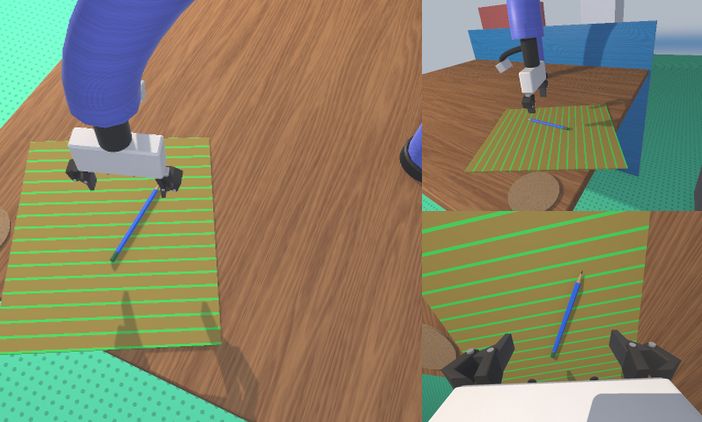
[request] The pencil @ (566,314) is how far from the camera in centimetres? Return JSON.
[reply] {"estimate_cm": 17.8}
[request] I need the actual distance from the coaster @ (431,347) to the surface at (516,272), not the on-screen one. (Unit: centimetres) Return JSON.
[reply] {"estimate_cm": 19.7}
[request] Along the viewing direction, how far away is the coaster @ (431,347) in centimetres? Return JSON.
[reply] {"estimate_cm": 20.2}
